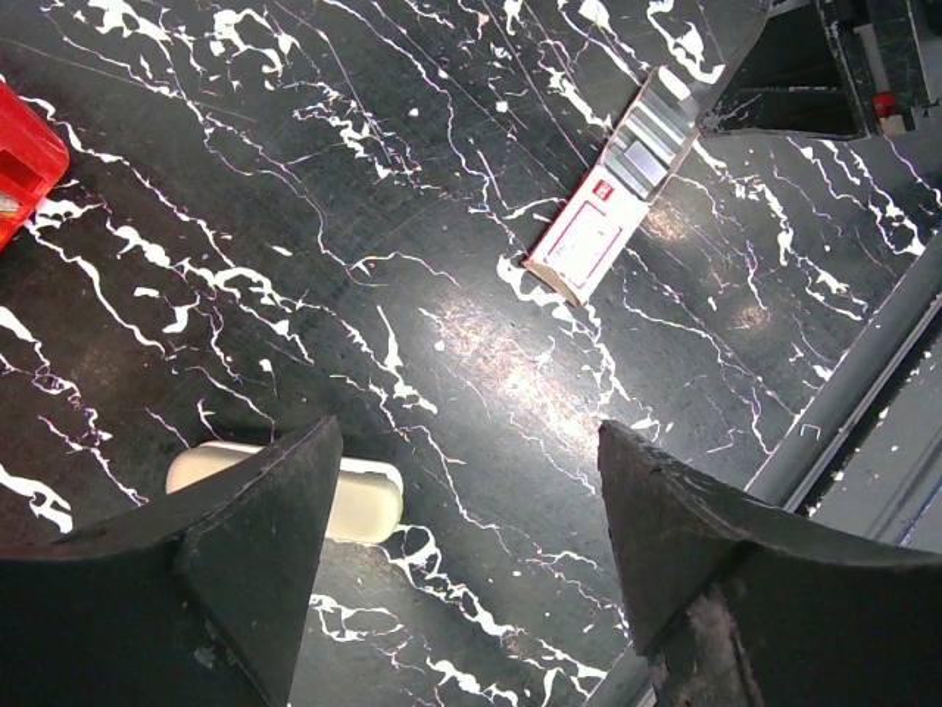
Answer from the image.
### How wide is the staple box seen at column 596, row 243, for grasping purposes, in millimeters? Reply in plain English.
It's about 41 millimetres across.

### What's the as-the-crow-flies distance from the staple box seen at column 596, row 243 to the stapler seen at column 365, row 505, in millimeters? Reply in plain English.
My estimate is 181 millimetres.

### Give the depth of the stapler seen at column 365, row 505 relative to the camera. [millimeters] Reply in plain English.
250 millimetres or so.

